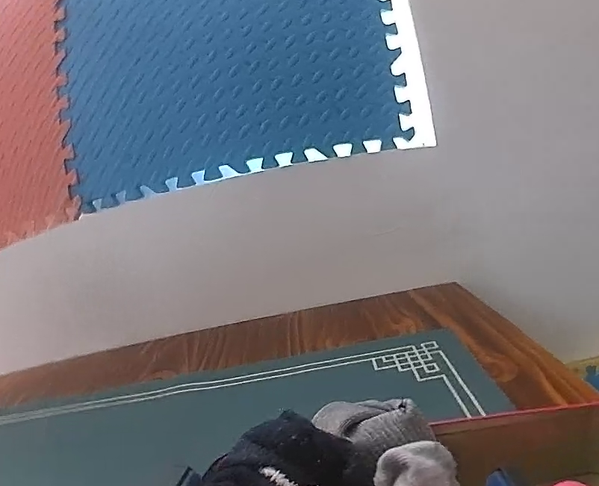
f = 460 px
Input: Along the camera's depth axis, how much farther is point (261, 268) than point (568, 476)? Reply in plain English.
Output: Point (261, 268) is 49.7 centimetres farther back.
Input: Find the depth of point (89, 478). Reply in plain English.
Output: 33.8 centimetres or so.
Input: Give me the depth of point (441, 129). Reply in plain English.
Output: Roughly 68.5 centimetres.
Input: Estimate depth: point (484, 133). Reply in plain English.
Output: Roughly 68.4 centimetres.
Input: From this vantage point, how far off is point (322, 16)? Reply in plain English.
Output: Depth: 68.3 centimetres.
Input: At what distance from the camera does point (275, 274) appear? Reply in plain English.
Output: Estimated at 71.7 centimetres.
